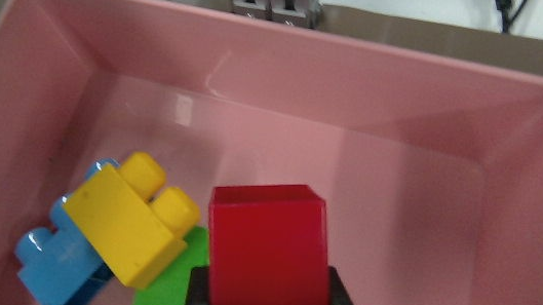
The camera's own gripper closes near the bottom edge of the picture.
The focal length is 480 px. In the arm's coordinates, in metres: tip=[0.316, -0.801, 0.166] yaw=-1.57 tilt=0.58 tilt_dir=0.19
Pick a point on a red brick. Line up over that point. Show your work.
Red brick: pixel (266, 261)
Going straight down, the gripper lands at: (263, 295)
Gap right in the picture ≈ 0.004 m
Gap up in the picture ≈ 0.004 m
Picture right, in the arm's axes = (cos(yaw), sin(yaw)) = (cos(-1.57), sin(-1.57)) = (0.001, -1.000)
Picture up, in the arm's axes = (-sin(yaw), cos(yaw)) = (1.000, 0.001)
Move = gap right · picture right + gap up · picture up = 0.004 · (0.001, -1.000) + 0.004 · (1.000, 0.001) = (0.004, -0.004) m
Target = tip + move = (0.316, -0.801) + (0.004, -0.004) = (0.320, -0.805) m
Distance to move = √(0.004² + (-0.004)²) = 0.006 m
Lined up before the move (within 0.02 m)? 0.006 < 0.02, so yes
